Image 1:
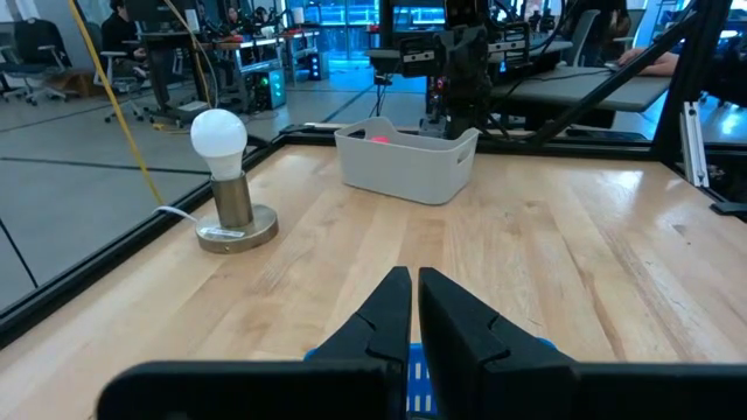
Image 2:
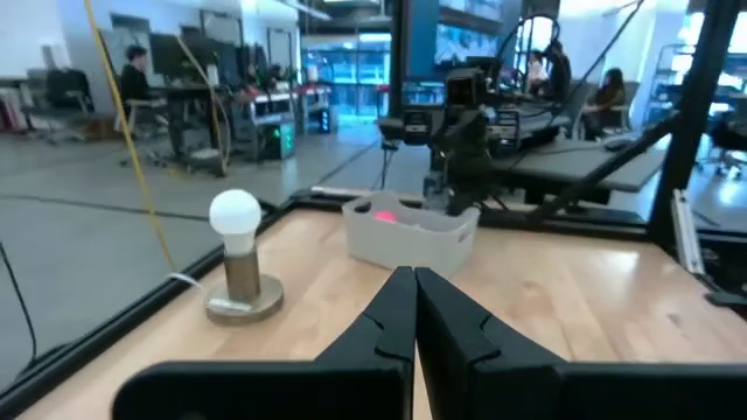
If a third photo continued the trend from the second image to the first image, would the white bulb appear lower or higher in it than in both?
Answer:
higher
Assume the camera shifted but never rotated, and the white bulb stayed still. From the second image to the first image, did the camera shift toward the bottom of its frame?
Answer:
yes
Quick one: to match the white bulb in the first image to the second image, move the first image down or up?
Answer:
down
